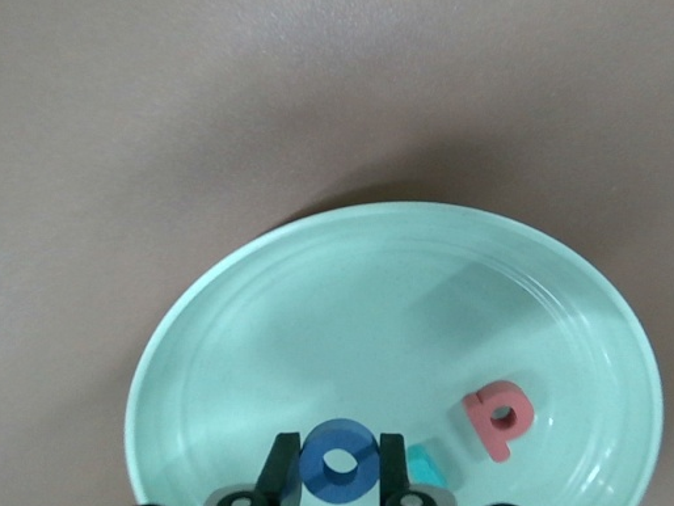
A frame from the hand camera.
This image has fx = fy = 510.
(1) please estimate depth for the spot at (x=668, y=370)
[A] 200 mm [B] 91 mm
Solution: A
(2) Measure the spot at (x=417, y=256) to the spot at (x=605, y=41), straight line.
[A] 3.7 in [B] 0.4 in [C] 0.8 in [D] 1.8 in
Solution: A
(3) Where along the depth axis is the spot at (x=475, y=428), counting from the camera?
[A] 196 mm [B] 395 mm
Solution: A
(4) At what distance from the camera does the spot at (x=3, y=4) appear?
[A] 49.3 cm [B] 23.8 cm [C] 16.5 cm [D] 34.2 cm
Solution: C
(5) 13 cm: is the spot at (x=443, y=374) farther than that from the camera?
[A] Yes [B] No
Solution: A
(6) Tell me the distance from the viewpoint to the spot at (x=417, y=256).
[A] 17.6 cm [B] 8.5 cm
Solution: A
